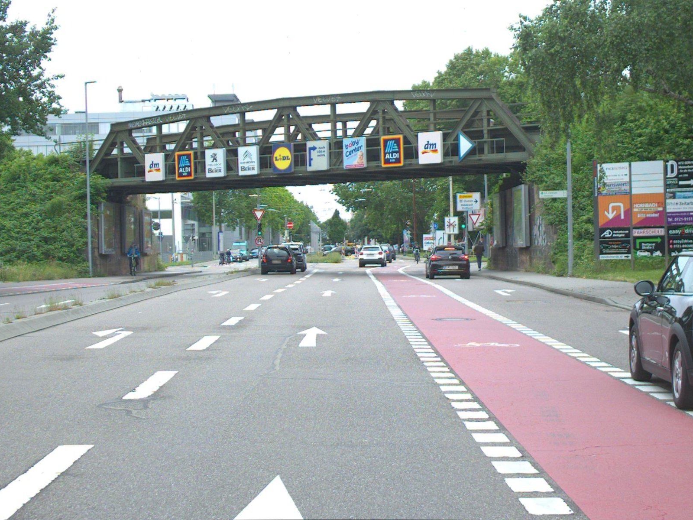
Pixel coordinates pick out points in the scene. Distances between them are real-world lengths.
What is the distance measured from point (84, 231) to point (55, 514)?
2766 inches

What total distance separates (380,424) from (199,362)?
6.43 meters

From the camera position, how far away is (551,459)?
408 inches

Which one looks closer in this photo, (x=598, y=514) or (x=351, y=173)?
(x=598, y=514)

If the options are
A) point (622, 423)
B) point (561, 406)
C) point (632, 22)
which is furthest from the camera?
point (632, 22)

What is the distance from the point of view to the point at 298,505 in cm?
858

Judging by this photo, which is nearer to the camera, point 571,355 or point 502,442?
point 502,442

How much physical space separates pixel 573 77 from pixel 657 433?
2556cm

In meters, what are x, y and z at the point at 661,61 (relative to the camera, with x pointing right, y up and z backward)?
(7.56, 4.73, -35.62)

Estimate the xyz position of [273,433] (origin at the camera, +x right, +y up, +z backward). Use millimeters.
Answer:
(-585, -1370, -11804)

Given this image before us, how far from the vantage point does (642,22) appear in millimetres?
35686

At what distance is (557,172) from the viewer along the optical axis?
63.1 meters

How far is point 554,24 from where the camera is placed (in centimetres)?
3786

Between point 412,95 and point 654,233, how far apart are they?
22.0 meters

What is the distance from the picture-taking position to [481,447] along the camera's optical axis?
10.9 m

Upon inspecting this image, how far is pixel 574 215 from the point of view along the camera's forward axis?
5948 centimetres

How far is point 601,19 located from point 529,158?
101 ft

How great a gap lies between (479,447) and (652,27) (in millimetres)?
26499

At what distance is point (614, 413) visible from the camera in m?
13.1

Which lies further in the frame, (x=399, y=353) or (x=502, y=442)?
(x=399, y=353)

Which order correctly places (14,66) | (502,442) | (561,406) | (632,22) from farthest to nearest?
(14,66)
(632,22)
(561,406)
(502,442)

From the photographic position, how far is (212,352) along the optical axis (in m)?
19.9

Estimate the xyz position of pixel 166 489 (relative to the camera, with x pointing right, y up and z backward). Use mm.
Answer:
(-1104, -1400, -9122)
